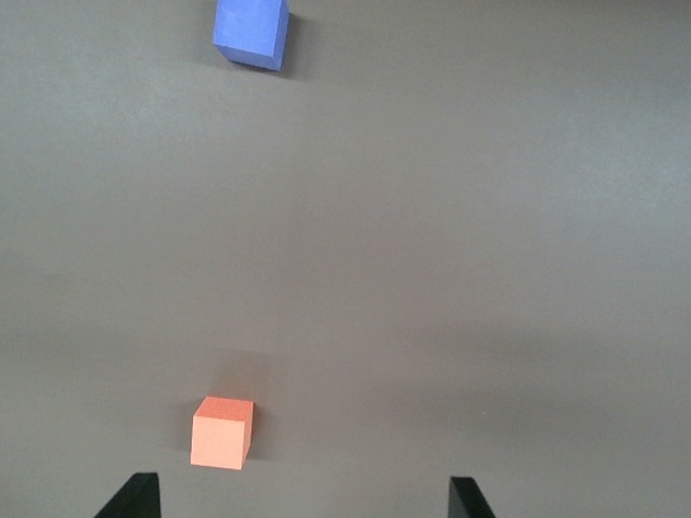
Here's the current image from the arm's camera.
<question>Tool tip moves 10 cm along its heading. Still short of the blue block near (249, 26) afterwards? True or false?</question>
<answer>True.</answer>
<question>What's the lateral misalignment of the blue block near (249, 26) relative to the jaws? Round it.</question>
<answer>My estimate is 7 cm to the left.</answer>
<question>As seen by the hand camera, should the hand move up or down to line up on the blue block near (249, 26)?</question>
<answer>The gripper should go up.</answer>
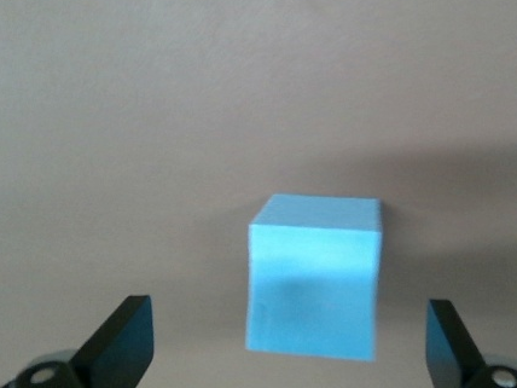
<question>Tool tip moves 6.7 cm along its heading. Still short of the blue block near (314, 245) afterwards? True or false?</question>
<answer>False.</answer>
